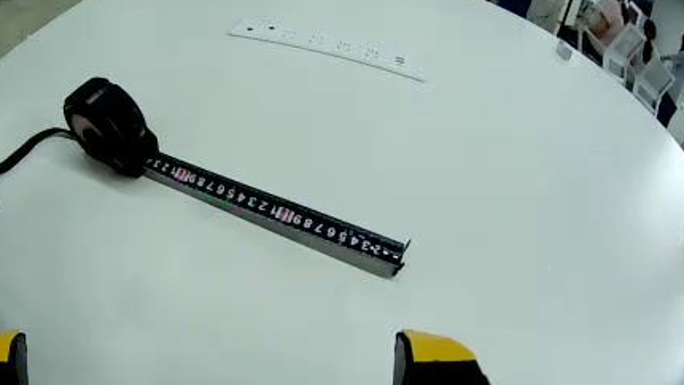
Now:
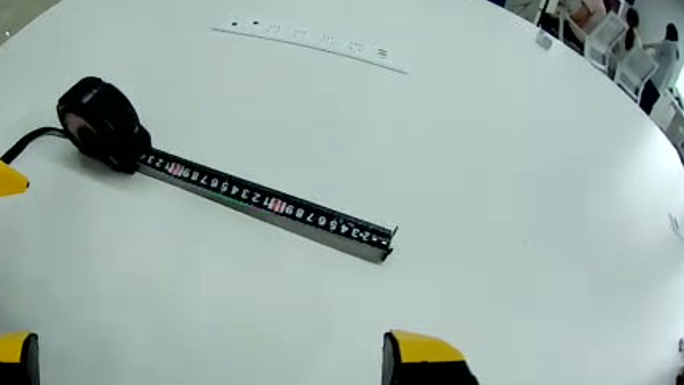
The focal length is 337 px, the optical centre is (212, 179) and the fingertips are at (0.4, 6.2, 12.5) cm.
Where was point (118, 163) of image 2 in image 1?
[123, 166]
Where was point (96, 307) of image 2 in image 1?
[95, 312]
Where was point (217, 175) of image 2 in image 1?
[223, 182]
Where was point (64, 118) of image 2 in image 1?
[70, 119]
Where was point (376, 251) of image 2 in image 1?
[386, 266]
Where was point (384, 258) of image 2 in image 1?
[395, 273]
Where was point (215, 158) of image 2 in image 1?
[222, 165]
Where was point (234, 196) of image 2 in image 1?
[241, 204]
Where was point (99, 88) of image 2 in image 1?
[105, 89]
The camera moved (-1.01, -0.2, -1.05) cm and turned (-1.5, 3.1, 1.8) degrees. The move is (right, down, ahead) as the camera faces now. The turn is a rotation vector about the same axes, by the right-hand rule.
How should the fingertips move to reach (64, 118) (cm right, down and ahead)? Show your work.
Match in image 1: (70, 119)
Lens distortion: too large to triangulate
Depth by eye ≈ 30.4 cm
Right of the camera ≈ -14.5 cm
Down from the camera ≈ -5.9 cm
From the fingertips = (right, down, depth) - fingertips = (-14.5, -5.9, 30.4) - (0.4, 6.2, 12.5) = (-14.9, -12.1, 17.9) cm
Would the fingertips close on that exact spot? no
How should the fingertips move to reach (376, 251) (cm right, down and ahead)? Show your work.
Match in image 1: (386, 266)
Lens distortion: too large to triangulate
Depth by eye ≈ 24.6 cm
Right of the camera ≈ 13.2 cm
Down from the camera ≈ 5.9 cm
From the fingertips = (right, down, depth) - fingertips = (13.2, 5.9, 24.6) - (0.4, 6.2, 12.5) = (12.8, -0.3, 12.1) cm
Would the fingertips close on that exact spot? no
